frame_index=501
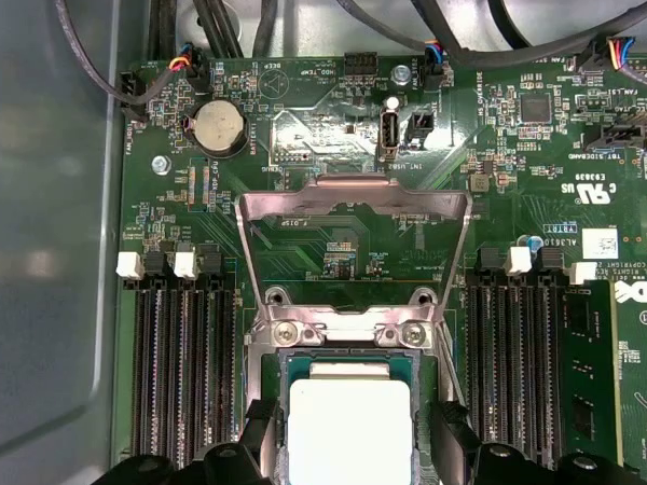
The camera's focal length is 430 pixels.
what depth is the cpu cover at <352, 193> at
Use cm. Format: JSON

{"value_cm": 16.3}

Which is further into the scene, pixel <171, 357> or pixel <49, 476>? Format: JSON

{"value": "pixel <171, 357>"}

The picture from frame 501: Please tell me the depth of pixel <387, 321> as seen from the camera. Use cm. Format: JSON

{"value_cm": 15.4}

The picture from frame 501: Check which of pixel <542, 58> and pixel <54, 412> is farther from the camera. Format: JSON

{"value": "pixel <542, 58>"}

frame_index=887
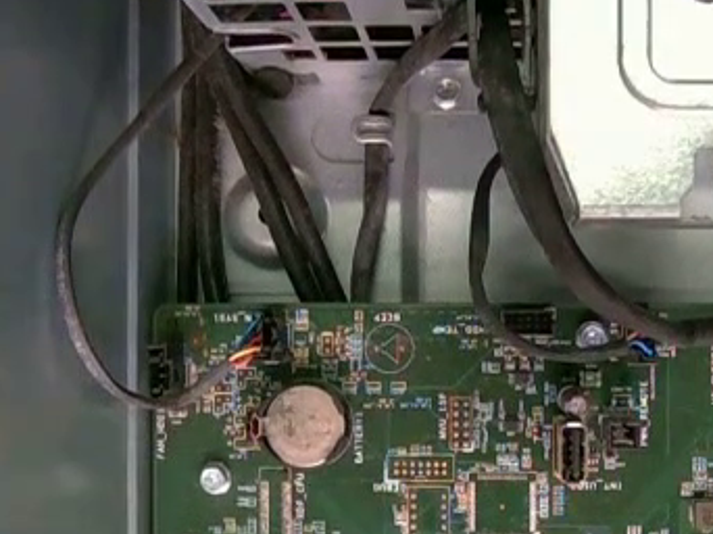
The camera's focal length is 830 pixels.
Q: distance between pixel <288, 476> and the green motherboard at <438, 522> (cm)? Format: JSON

{"value_cm": 3.9}

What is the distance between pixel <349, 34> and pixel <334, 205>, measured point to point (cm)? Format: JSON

{"value_cm": 4.7}

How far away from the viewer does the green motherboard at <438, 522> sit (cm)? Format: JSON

{"value_cm": 20.1}

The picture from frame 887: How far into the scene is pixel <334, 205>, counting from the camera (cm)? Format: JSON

{"value_cm": 23.0}

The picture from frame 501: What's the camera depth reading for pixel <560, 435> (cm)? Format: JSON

{"value_cm": 14.9}

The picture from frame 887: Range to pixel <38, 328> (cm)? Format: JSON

{"value_cm": 17.3}

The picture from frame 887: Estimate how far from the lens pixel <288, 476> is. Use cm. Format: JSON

{"value_cm": 20.8}

